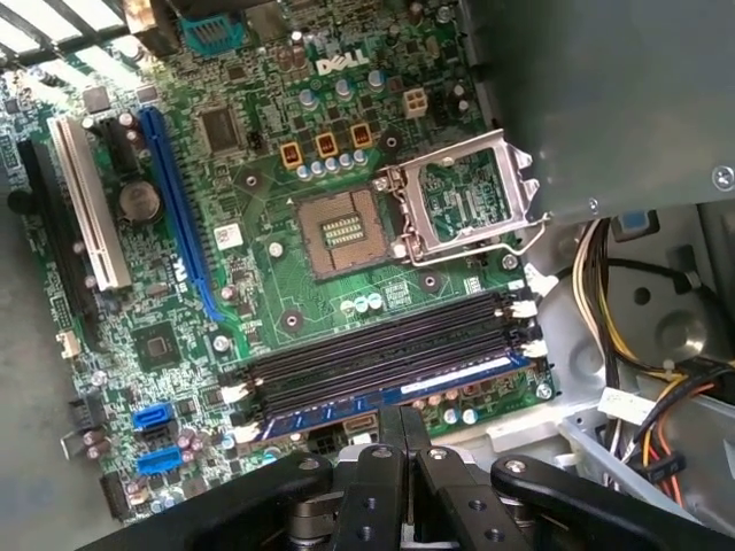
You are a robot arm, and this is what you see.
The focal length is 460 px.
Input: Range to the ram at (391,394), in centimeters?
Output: It's 22.0 centimeters away.
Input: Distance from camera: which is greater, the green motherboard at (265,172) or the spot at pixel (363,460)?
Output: The green motherboard at (265,172) is farther.
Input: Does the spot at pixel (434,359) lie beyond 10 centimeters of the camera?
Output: Yes
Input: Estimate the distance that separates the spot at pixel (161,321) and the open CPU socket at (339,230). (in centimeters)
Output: roughly 10.4 centimeters
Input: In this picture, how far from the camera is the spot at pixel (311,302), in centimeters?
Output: Looks like 23.8 centimeters.
